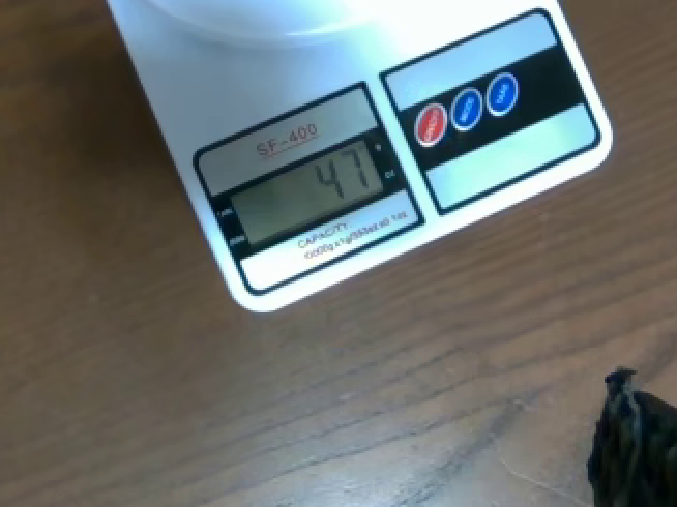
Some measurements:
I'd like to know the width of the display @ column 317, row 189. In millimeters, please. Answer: About 19 mm.
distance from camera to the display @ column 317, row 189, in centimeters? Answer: Estimated at 24.0 cm.
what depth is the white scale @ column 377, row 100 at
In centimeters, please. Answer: Roughly 24.3 cm.
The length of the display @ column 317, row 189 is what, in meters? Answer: Somewhere around 0.051 m.
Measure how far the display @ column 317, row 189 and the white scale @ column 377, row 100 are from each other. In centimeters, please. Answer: approx 3.9 cm
